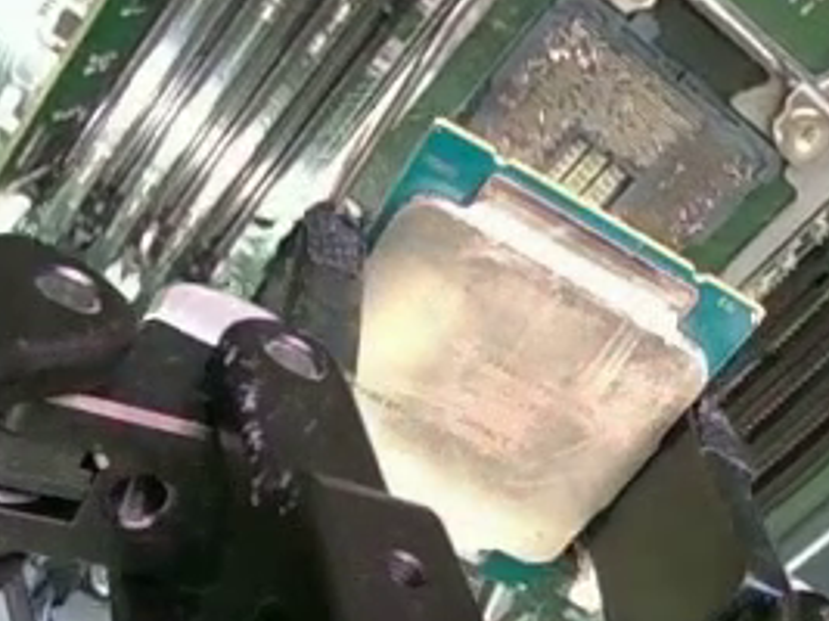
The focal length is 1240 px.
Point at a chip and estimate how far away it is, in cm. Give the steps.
Location: (548, 349)
Edges: (363, 278), (651, 451)
Span in pixels = √((651 - 363)² + (451 - 278)²) = 336 px
Real span ≈ 4.1 cm
Depth = focal length × real span / span in pixels = 1240 × 4.1 / 336 = 15.1 cm
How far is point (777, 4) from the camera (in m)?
0.207
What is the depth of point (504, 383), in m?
0.146
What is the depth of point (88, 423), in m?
0.101
